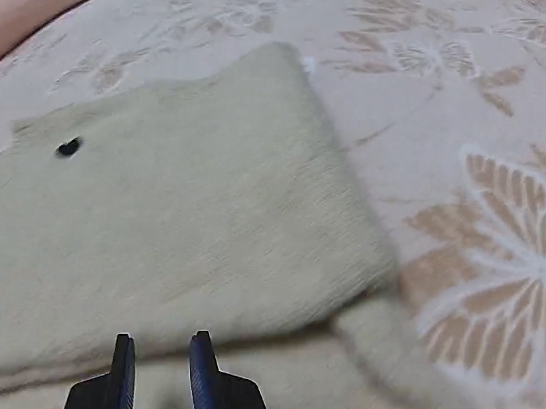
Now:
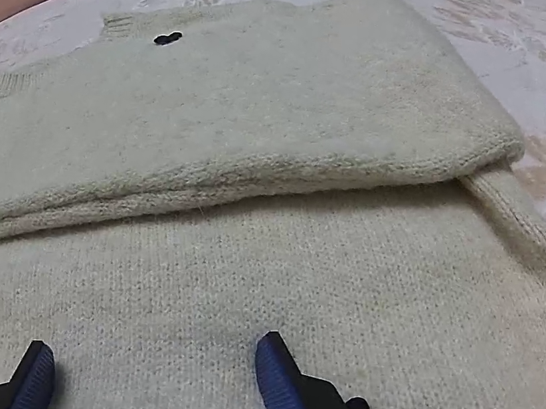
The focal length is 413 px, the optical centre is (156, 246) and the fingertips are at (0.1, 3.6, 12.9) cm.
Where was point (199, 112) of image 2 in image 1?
[84, 264]
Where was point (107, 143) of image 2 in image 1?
[17, 302]
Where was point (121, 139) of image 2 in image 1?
[26, 298]
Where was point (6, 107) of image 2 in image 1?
out of view
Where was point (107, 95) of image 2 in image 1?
[16, 236]
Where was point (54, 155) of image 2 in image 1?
out of view
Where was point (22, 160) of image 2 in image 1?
out of view
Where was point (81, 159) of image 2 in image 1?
out of view
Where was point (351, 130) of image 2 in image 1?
[213, 275]
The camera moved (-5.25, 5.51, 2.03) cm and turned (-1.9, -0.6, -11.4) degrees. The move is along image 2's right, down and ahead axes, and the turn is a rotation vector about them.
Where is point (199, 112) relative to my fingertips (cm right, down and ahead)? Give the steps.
Same point in image 1: (84, 264)
Lens distortion: small
Corrected for the turn = (84, 264) rotated by (1.9, 0.6, 11.4) degrees = (88, 236)
Parallax in y = 236 - 112 = 124 px
Pixels from centre = 236 - 246 = -10 px
Depth = (focal length * move down - pixels from centre * move ahead) / parallax = (413 * 5.51 - (-10) * 2.03) / 124 = (2275.63 - (-20.3)) / 124 = 2295.93 / 124 = 18.5 cm
Right of the camera ≈ 2.0 cm
Down from the camera ≈ -6.3 cm
Offset = (right, down, depth) - fingertips = (2.0, -6.3, 18.5) - (0.1, 3.6, 12.9) = (1.9, -9.9, 5.6) cm
Between the fingers? no
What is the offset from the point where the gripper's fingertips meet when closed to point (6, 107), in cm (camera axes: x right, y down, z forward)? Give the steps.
Same point in image 1: out of view, so can't triangulate
Depth ≈ 25.9 cm
Right of the camera ≈ -10.3 cm
Down from the camera ≈ -9.5 cm
Offset = (right, down, depth) - fingertips = (-10.3, -9.5, 25.9) - (0.1, 3.6, 12.9) = (-10.4, -13.1, 13.0) cm
Between the fingers? no
